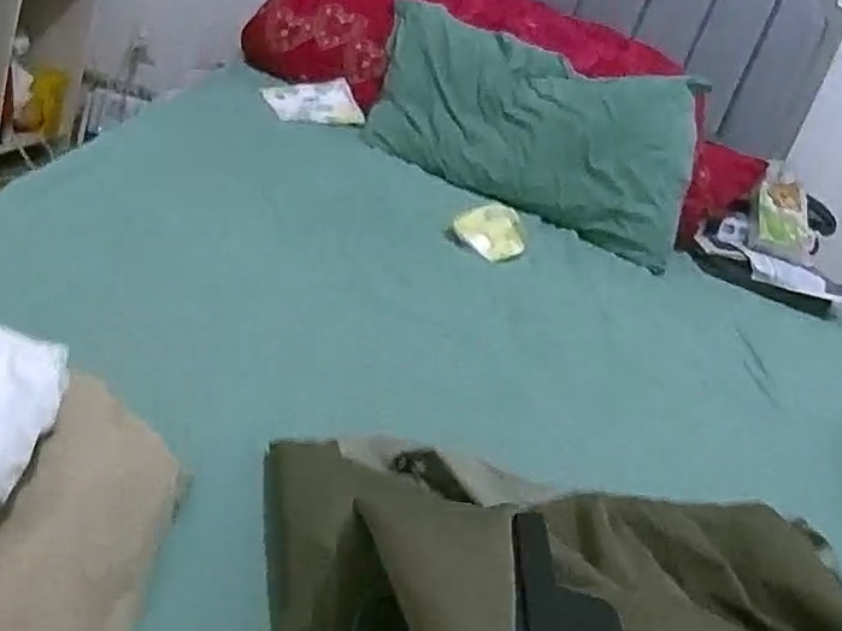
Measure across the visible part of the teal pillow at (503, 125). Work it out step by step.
Real size ≈ 57.7 cm
Endpoints: (384, 90), (688, 180)
Size in the image = √((688 − 384)² + (180 − 90)²) = 317 px
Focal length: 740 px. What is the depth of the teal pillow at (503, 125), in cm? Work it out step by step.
Distance from the camera = focal length × real size ÷ size in the image = 740 × 57.7 ÷ 317 = 134.7 cm
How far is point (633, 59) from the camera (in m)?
1.497
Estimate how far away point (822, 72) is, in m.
1.789
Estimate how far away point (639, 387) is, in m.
0.858
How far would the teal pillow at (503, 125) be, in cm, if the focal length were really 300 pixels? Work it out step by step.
Distance from the camera = focal length × real size ÷ size in the image = 300 × 57.7 ÷ 317 = 54.6 cm
